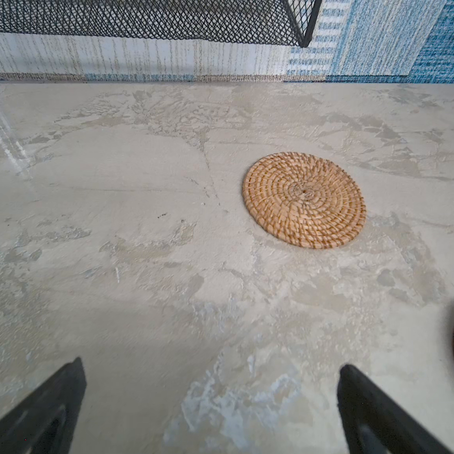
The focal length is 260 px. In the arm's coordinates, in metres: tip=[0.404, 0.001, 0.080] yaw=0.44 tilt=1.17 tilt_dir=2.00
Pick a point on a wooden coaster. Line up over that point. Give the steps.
Wooden coaster: pixel (304, 200)
Going straight down, the gripper lands at: (208, 407)
Gap right in the image ≈ 0.084 m
Gap up in the image ≈ 0.145 m
Image right, in the arm's axes = (cos(yaw), sin(yaw)) = (cos(0.44), sin(0.44)) = (0.905, 0.426)
Image up, in the arm's axes = (-sin(yaw), cos(yaw)) = (-0.426, 0.905)
Move = gap right × image right + gap up × image up = 0.084 × (0.905, 0.426) + 0.145 × (-0.426, 0.905) = (0.014, 0.167) m
Target = tip + move = (0.404, 0.001) + (0.014, 0.167) = (0.418, 0.168) m
Distance to move = √(0.014² + 0.167²) = 0.168 m
Already lined up (within 0.02 m)? 0.168 ≥ 0.02, so no
